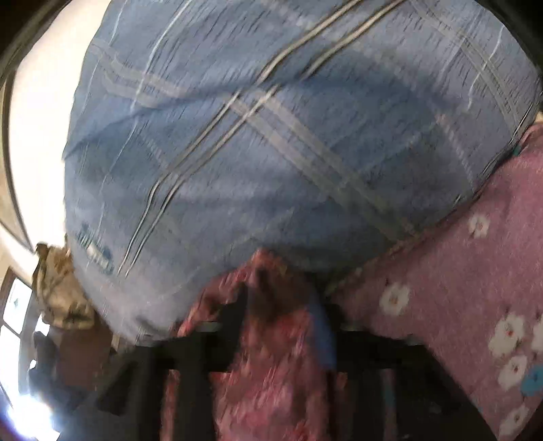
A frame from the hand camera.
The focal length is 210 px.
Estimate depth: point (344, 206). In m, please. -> Point (344, 206) sits about 0.135 m away.
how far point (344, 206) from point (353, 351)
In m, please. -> Approximately 0.095 m.
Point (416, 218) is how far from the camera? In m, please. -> That's 0.123 m.
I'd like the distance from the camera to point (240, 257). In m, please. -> 0.186 m or so.
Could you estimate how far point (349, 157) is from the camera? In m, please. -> Roughly 0.118 m from the viewpoint.
